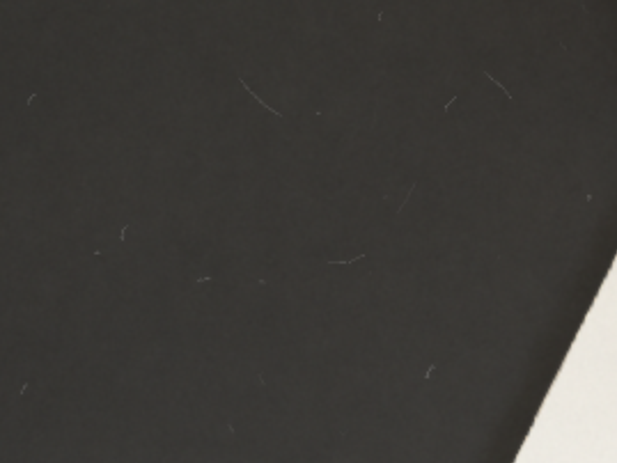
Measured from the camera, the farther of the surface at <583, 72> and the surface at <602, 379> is the surface at <583, 72>.
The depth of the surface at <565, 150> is 45.2 centimeters.
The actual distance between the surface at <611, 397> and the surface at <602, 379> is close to 0.6 centimeters.
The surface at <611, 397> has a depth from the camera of 37.7 centimeters.
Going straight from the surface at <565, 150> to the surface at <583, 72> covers 3.2 centimeters.
